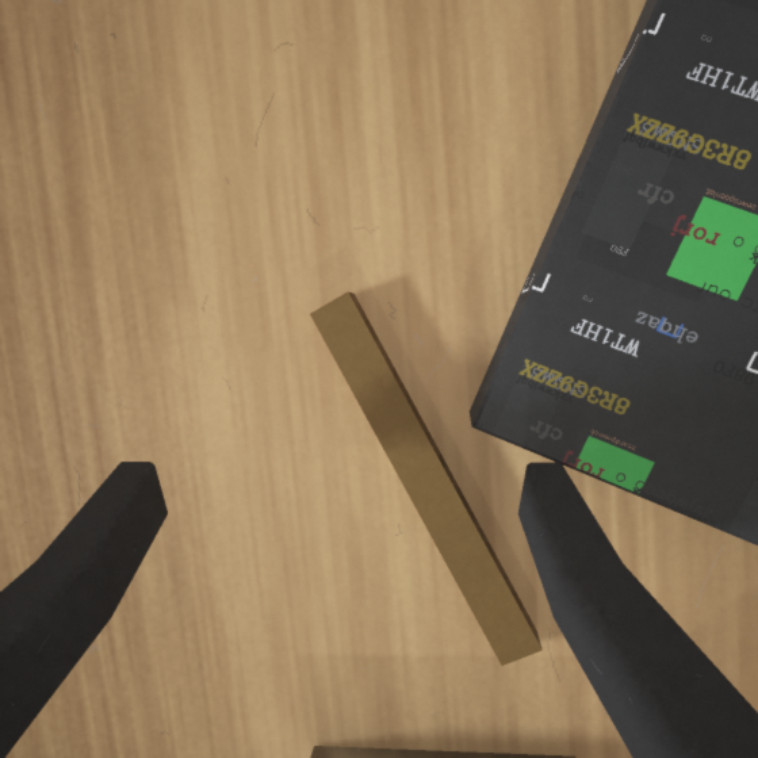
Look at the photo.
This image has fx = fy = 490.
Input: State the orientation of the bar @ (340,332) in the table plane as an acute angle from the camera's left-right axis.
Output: 61 deg
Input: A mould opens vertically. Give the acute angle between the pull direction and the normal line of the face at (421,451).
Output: 0 deg
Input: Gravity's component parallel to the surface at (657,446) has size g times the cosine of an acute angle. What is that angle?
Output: 90 deg
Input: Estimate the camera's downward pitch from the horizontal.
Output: 79 deg
